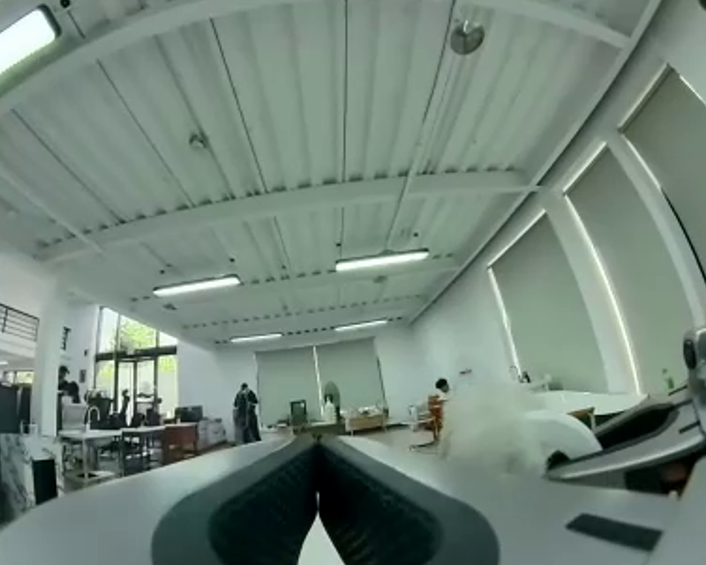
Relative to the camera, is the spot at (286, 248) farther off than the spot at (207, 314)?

no

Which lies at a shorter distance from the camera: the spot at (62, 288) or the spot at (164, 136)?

the spot at (164, 136)

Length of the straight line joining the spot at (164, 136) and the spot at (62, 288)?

2.67 metres

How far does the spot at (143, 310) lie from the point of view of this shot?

4.19 metres

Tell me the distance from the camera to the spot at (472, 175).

2.82 metres

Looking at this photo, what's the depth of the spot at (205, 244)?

3.12 metres

